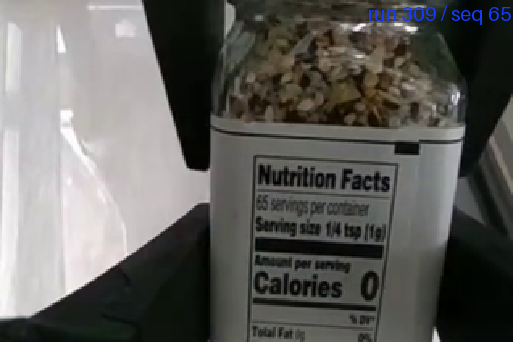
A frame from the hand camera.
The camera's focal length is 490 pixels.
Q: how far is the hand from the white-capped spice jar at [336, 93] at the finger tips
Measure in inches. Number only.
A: 1.6
